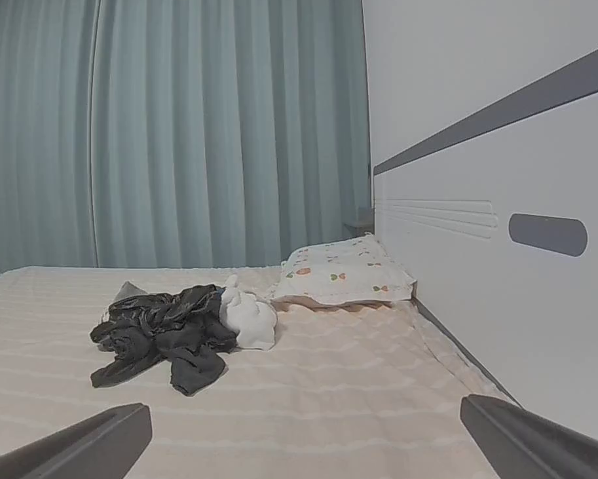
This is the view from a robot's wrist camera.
Could you estimate how far point column 320, row 367 is from the camera, in metres? Number only. -> 0.62
Could you estimate how far point column 404, row 291 is from the camera, in metres? Number only. -> 0.93
Could you estimate how far point column 247, row 361 is from the camera, in metres? Number only. -> 0.65
Could you estimate how far point column 9, row 158 is from the camera, in metres? Number only. -> 1.94
Could you estimate how far point column 85, row 82 is from the camera, in metres? Number only. -> 1.86
Could you estimate how far point column 287, row 229 is from the camera, in metres? Number only. -> 1.96
depth from camera for point column 299, row 13
(in metres) Number only. -> 1.79
How far are point column 247, row 361 and point column 299, row 13 from each other, in metres? Number only. -> 1.95
